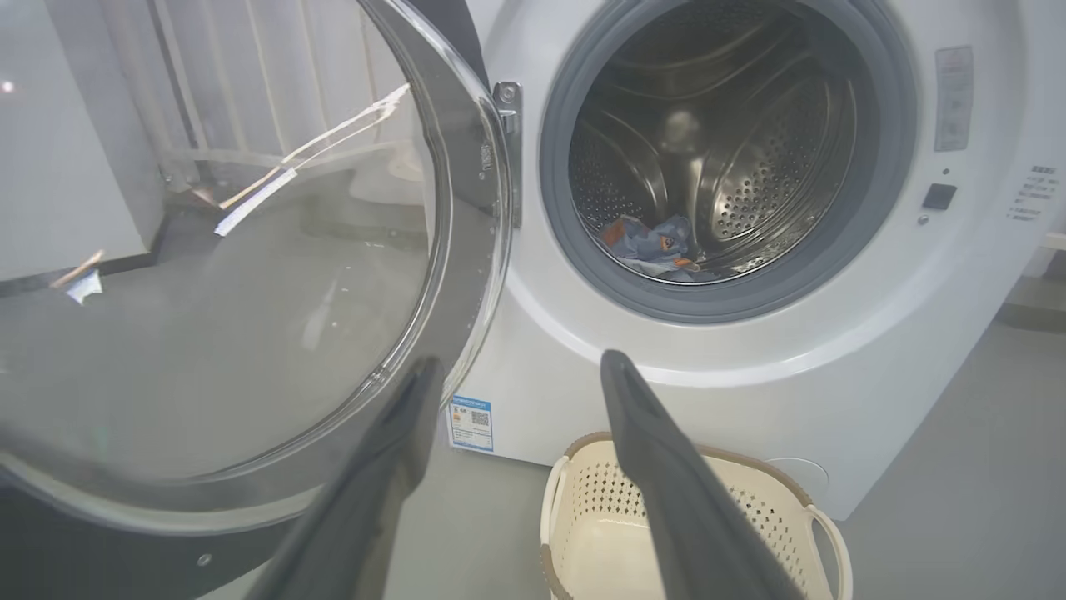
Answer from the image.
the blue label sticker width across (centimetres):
6.6
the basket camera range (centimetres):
55.6
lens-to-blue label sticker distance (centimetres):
61.2
